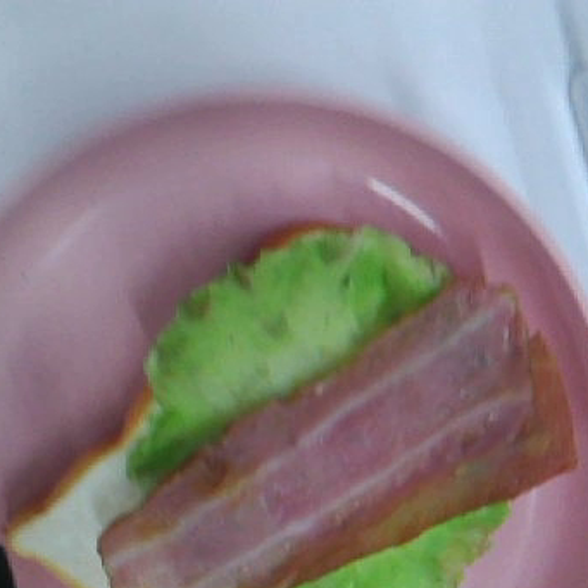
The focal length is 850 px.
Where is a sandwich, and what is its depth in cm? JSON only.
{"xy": [335, 435], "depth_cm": 23.8}
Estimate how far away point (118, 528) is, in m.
0.221
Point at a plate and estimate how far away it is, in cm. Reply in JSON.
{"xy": [37, 335], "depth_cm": 23.3}
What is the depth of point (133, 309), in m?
0.243
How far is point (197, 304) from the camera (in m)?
0.230
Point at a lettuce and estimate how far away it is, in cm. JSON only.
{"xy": [285, 318], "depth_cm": 23.6}
